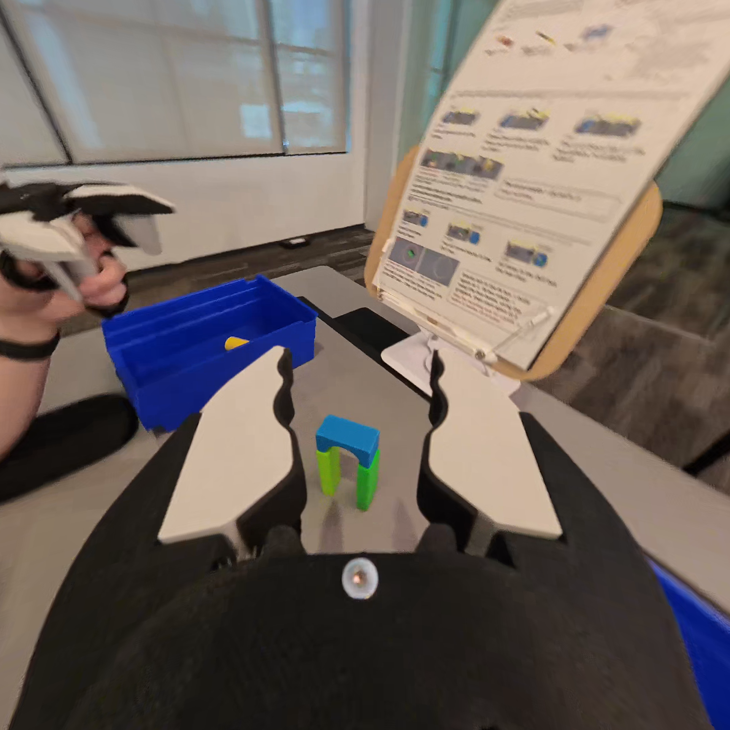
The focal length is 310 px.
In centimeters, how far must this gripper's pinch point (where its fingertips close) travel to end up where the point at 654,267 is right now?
414.3

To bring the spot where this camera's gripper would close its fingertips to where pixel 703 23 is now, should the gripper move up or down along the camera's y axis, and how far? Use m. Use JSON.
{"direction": "up", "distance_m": 0.297}

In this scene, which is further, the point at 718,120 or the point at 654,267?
the point at 718,120

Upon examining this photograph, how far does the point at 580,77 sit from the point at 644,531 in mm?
514

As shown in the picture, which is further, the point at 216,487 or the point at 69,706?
the point at 216,487

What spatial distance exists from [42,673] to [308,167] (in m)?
3.507

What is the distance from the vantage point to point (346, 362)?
1.926 ft

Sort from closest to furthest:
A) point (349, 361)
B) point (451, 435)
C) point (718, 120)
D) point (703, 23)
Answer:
point (451, 435), point (703, 23), point (349, 361), point (718, 120)

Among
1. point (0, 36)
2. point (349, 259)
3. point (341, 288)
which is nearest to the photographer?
point (341, 288)

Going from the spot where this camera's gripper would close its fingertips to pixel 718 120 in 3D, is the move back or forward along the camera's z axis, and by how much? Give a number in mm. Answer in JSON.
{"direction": "forward", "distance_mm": 4198}

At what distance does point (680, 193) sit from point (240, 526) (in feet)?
24.656

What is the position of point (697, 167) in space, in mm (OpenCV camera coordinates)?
(5036, -3001, 4644)

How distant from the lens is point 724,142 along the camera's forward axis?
4.365 m

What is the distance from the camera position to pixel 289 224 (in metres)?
3.077

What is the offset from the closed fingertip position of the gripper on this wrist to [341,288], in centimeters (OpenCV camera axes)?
(-6.0, -19.9, 67.7)

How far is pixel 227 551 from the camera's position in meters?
0.062

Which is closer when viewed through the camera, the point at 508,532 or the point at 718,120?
the point at 508,532

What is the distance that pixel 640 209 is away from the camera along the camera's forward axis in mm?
285

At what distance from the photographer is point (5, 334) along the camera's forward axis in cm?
29.9

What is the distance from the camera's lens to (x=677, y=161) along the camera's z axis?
15.770 feet

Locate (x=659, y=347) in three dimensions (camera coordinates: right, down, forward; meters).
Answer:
(1.841, -0.111, 1.917)

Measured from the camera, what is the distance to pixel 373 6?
256.3 cm

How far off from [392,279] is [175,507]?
471mm

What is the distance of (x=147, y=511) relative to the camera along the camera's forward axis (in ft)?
0.210

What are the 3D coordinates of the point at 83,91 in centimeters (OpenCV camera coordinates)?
(-175.0, -169.8, 190.1)

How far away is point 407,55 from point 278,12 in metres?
1.134

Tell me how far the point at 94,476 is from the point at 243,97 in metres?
3.083
